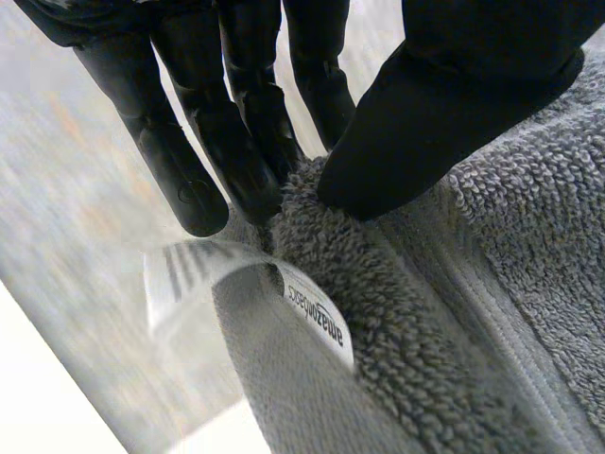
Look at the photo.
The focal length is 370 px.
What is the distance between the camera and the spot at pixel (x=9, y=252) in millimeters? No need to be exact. 606 mm.
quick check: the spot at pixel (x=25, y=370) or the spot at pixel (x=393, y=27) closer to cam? The spot at pixel (x=25, y=370).
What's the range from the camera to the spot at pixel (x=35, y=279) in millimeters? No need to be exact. 617 mm.
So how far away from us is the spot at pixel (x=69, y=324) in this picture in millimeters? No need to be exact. 633 mm.
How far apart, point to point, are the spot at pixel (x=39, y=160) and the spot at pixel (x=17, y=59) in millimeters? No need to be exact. 161 mm.
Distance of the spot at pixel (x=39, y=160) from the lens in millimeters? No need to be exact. 607 mm.
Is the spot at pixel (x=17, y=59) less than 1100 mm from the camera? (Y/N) Y.
